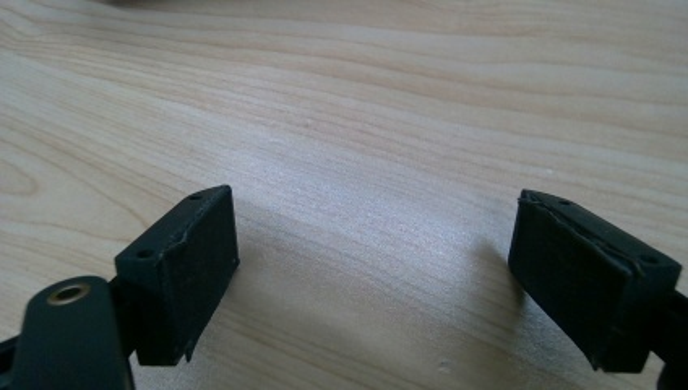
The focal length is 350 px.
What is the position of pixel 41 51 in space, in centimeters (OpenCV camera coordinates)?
(-12.3, -5.8, 14.3)

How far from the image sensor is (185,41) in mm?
146

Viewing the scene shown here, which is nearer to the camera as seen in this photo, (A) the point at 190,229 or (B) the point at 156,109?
(A) the point at 190,229

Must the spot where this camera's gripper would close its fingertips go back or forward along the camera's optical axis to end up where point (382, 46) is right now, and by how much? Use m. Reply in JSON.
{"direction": "forward", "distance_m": 0.032}

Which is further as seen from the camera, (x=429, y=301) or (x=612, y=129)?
(x=612, y=129)

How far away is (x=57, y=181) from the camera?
0.377 ft

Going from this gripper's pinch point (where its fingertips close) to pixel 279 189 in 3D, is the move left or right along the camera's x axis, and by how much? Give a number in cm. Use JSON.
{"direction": "left", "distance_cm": 2.9}

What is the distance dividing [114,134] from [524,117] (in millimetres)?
147

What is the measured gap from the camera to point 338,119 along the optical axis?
12.7 cm

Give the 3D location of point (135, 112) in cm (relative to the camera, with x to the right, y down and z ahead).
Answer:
(-7.6, -3.0, 12.8)

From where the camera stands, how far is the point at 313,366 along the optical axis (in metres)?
0.090

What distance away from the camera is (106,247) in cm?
10.4

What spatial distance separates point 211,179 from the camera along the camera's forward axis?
115 mm

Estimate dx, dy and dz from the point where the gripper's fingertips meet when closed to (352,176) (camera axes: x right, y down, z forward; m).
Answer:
(-0.006, -0.013, 0.003)

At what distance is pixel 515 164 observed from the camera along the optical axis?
0.387 ft

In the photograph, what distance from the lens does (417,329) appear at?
0.094 metres

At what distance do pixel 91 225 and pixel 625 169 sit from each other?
17.3cm

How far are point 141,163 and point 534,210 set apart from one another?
4.67 inches

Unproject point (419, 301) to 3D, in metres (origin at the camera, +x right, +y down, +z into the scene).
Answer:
(0.021, 0.029, 0.097)

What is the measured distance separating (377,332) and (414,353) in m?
0.011

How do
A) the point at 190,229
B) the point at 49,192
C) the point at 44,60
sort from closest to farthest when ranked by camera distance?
the point at 190,229 → the point at 49,192 → the point at 44,60

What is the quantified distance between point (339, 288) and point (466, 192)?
0.051 m

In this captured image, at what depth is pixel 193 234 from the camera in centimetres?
6.9

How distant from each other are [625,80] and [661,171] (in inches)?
1.64

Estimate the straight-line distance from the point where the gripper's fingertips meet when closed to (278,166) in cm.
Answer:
3.5

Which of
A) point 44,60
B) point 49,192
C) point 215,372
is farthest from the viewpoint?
point 44,60

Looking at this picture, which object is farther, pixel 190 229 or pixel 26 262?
pixel 26 262
